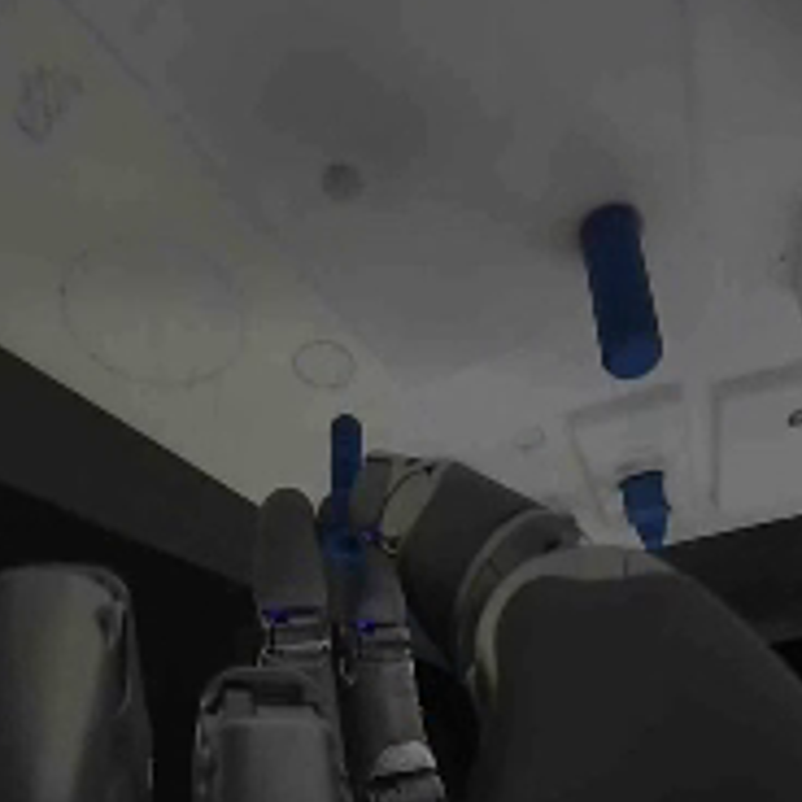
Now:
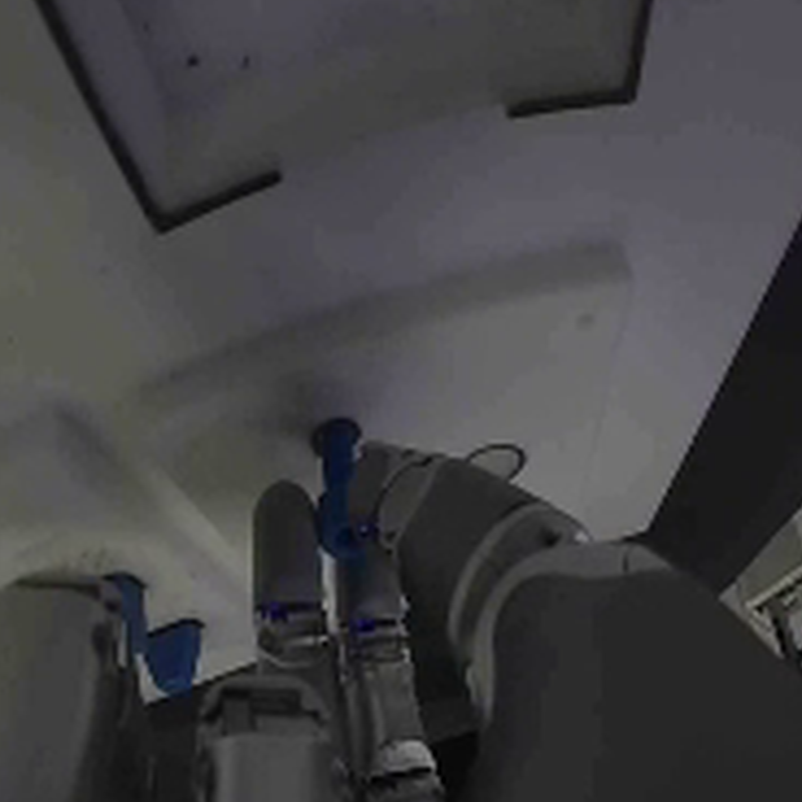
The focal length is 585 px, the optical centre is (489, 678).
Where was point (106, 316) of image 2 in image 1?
[734, 347]
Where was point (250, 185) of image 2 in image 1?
out of view
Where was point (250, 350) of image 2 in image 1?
[784, 372]
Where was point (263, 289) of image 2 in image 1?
[800, 349]
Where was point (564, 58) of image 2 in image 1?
out of view
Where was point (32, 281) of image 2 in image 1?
[716, 328]
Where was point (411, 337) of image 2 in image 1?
out of view
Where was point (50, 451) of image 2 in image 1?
[671, 399]
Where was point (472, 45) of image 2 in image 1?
out of view
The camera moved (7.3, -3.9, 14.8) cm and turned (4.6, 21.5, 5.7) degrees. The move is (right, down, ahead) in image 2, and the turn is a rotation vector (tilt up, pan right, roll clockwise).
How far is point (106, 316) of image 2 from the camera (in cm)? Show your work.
Match in image 1: (734, 347)
Lens distortion: too large to triangulate
Estimated depth: about 8.5 cm
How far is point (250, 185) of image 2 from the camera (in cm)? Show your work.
Match in image 1: out of view, so can't triangulate
Estimated depth: about 6.2 cm
